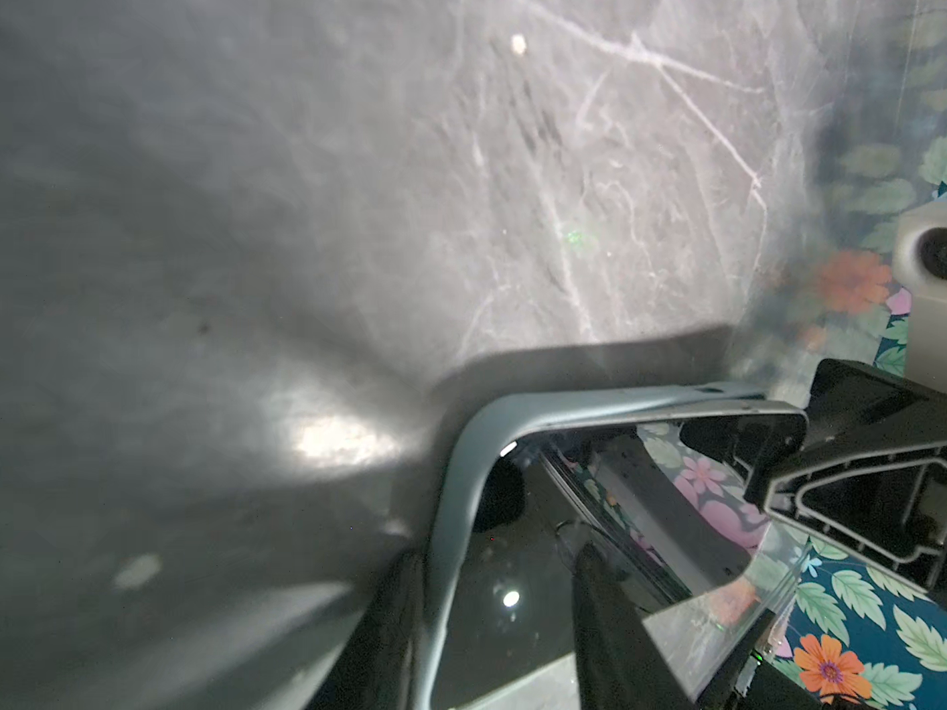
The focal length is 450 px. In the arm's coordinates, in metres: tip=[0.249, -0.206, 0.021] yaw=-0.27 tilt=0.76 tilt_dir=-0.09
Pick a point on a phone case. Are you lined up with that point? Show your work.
Phone case: at (463, 459)
Where the gripper would land if lowered straight down: (484, 561)
Error right in the picture ≈ -0.002 m
Error up in the picture ≈ 0.022 m
Picture right, in the arm's axes = (cos(yaw), sin(yaw)) = (cos(-0.27), sin(-0.27)) = (0.964, -0.267)
Picture up, in the arm's axes = (-sin(yaw), cos(yaw)) = (0.267, 0.964)
Move = error right × picture right + error up × picture up = -0.002 × (0.964, -0.267) + 0.022 × (0.267, 0.964) = (0.004, 0.022) m
Goal = tip + move = (0.249, -0.206) + (0.004, 0.022) = (0.253, -0.184) m
Distance to move = √(0.004² + 0.022²) = 0.022 m
Lined up (within 0.02 m)? 0.022 ≥ 0.02, so no
